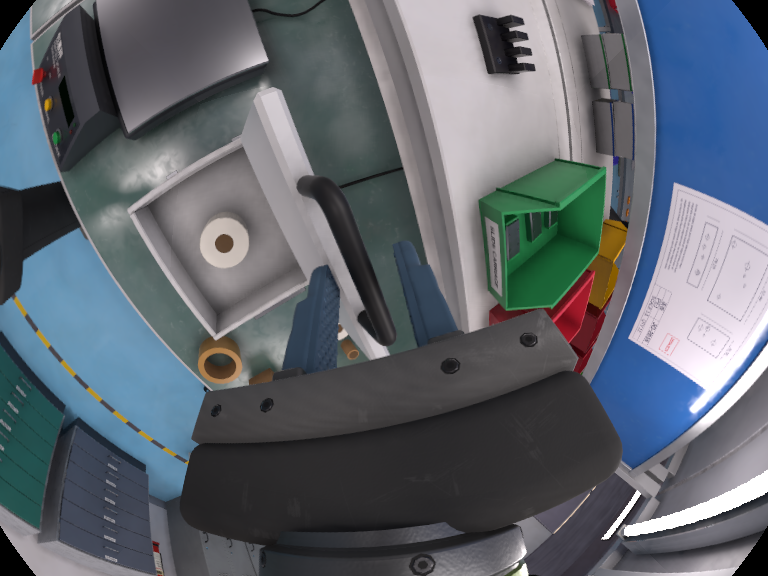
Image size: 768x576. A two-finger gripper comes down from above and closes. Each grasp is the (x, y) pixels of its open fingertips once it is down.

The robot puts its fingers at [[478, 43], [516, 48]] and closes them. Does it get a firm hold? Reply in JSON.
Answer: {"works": true}

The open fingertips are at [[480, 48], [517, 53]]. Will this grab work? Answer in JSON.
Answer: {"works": true}

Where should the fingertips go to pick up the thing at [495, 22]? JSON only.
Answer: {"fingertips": [[484, 10], [516, 78]]}

